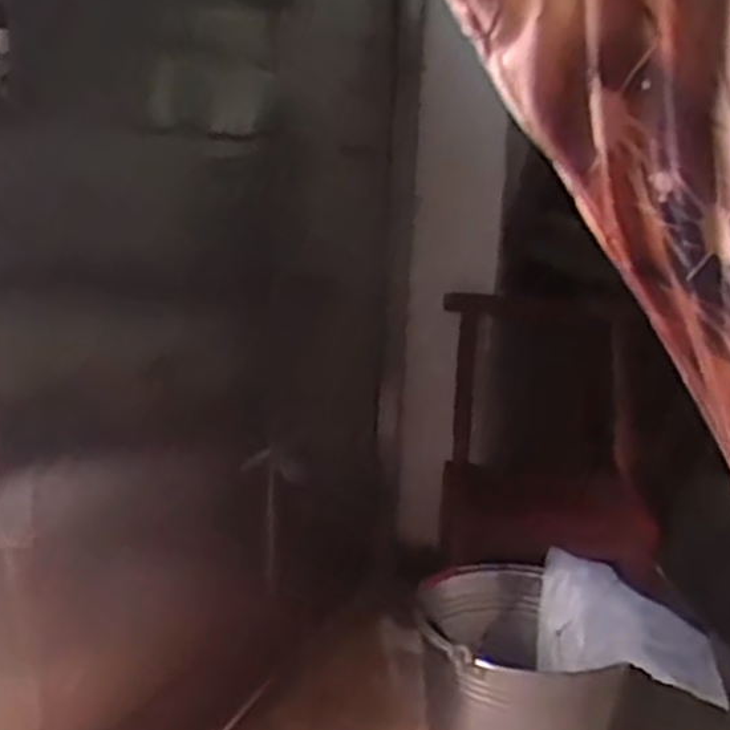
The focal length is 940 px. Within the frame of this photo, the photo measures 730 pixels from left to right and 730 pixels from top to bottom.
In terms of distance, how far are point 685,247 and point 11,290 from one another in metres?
1.590

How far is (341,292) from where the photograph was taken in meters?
1.821

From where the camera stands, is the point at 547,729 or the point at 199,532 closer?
the point at 547,729

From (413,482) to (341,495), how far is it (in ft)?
0.527

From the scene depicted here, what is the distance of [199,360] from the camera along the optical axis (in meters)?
1.868

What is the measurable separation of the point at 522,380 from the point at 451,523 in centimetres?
35.9

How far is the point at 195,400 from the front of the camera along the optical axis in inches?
74.40

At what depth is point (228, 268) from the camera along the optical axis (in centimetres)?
175.1

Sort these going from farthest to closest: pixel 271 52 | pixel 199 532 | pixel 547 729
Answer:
pixel 199 532 → pixel 271 52 → pixel 547 729

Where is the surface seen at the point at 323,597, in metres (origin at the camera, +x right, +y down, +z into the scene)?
(-0.093, 0.514, 2.049)

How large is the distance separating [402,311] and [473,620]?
64.8 centimetres

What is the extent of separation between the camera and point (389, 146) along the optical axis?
159.7cm

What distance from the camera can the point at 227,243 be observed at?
171.3cm

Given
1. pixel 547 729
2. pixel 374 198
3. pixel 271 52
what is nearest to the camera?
pixel 547 729

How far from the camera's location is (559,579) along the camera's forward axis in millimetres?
1459

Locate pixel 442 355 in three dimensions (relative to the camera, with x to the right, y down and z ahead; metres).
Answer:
(0.157, -0.020, 1.930)

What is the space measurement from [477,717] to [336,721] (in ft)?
1.121

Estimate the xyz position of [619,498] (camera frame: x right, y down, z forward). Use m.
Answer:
(0.450, 0.238, 1.689)

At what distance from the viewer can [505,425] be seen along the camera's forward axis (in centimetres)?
195.4

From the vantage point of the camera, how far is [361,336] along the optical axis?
1.884 metres

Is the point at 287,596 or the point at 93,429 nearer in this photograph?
the point at 93,429

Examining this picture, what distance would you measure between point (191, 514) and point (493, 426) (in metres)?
0.648

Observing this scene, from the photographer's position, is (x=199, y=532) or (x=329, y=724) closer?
(x=329, y=724)
